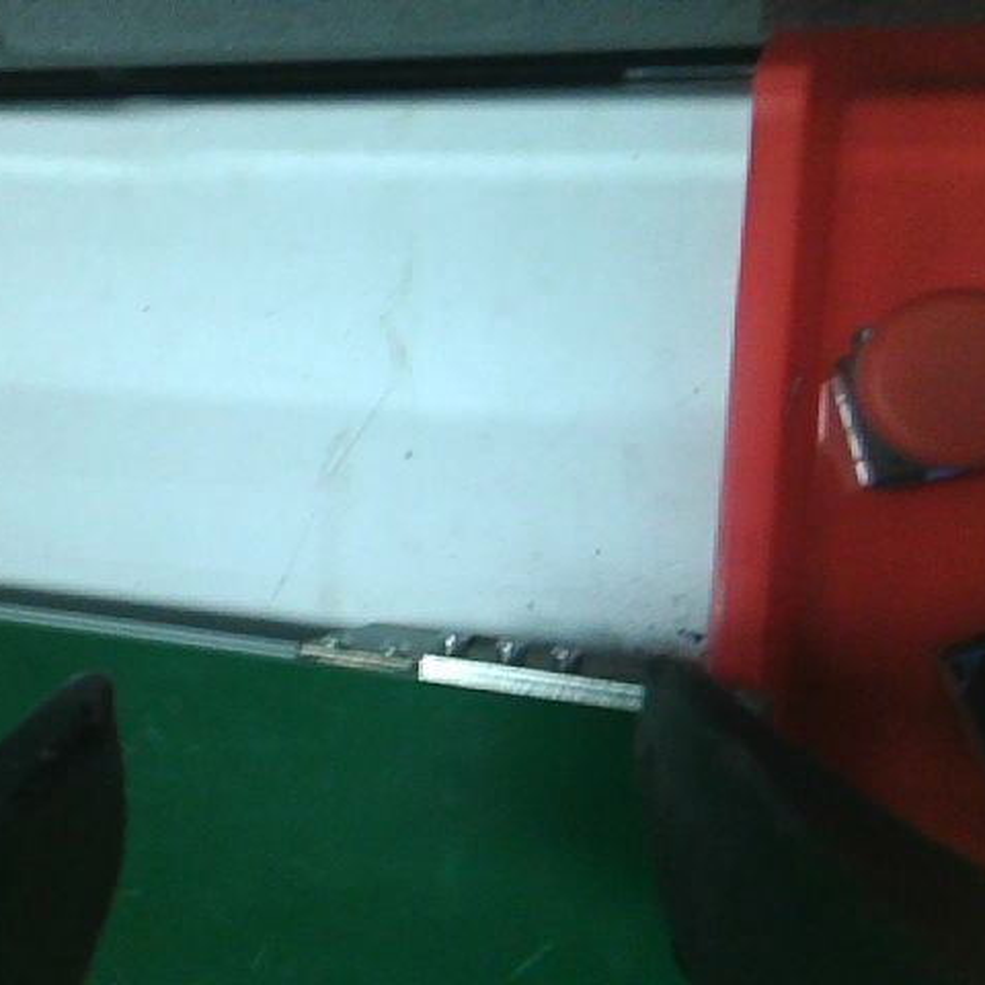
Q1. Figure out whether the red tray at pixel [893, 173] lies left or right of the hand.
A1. Right

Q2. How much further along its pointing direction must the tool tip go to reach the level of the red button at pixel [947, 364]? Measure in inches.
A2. 4.2 inches

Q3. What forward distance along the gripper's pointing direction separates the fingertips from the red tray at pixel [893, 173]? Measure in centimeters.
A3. 19.9 centimeters

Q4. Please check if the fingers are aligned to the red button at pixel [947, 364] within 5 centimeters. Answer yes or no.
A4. No

